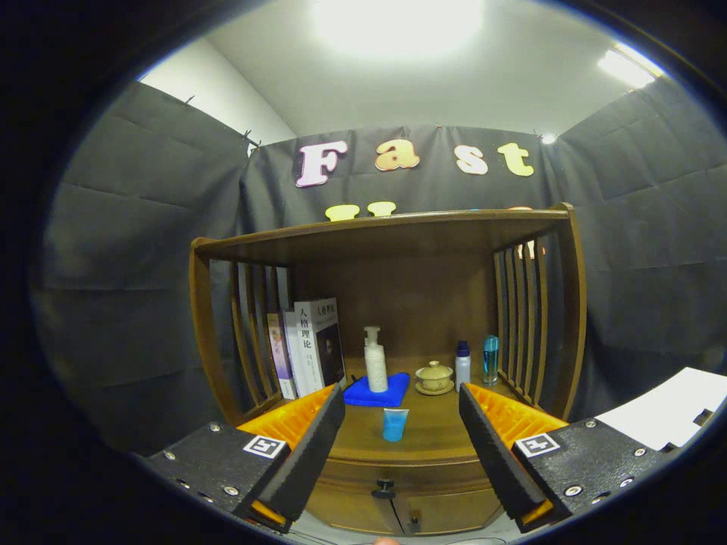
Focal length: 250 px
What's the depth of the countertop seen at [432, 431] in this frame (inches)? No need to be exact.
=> Looks like 13 in.
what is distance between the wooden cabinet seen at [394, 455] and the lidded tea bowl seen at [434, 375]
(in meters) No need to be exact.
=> About 0.22 m apart.
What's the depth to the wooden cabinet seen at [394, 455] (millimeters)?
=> Roughly 270 mm.
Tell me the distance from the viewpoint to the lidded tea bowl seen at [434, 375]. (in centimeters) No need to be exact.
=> Roughly 45 cm from the viewpoint.
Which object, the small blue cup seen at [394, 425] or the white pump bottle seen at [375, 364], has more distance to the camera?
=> The more distant is the white pump bottle.
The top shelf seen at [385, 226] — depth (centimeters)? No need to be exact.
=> Approximately 27 cm.
